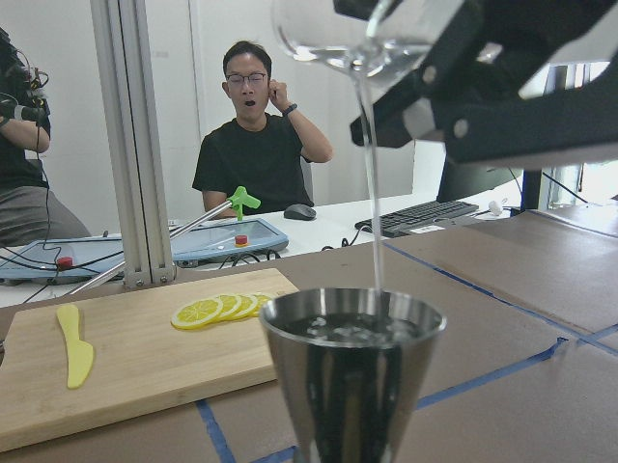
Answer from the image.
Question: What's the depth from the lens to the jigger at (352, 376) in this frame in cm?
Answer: 12.2 centimetres

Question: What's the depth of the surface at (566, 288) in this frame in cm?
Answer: 61.5 centimetres

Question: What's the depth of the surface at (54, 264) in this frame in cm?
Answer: 90.8 centimetres

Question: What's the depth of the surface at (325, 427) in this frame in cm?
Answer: 13.0 centimetres

